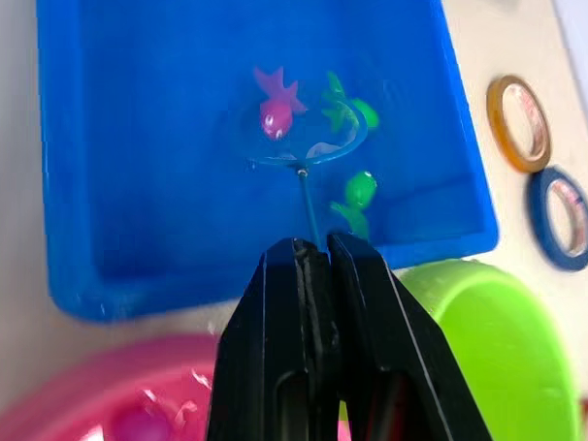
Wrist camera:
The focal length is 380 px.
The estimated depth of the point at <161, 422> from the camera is 145 mm.
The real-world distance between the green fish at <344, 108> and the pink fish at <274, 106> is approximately 44 mm.
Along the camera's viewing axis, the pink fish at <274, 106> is 207 mm out.
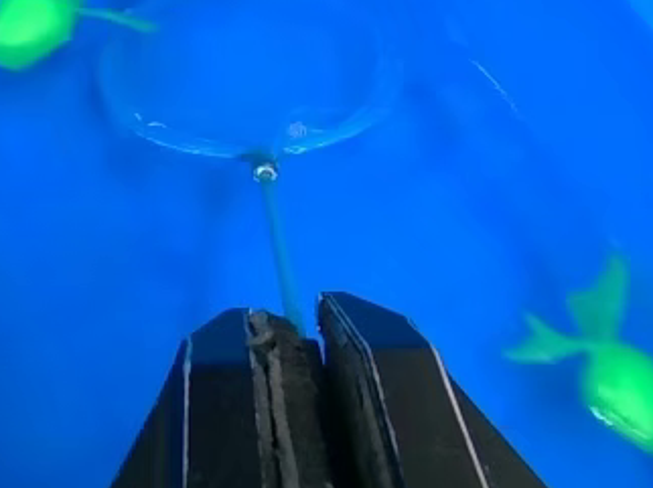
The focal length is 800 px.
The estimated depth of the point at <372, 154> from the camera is 192 mm.
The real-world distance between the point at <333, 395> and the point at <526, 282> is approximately 117 mm.
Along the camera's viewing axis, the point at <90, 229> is 171 mm out.
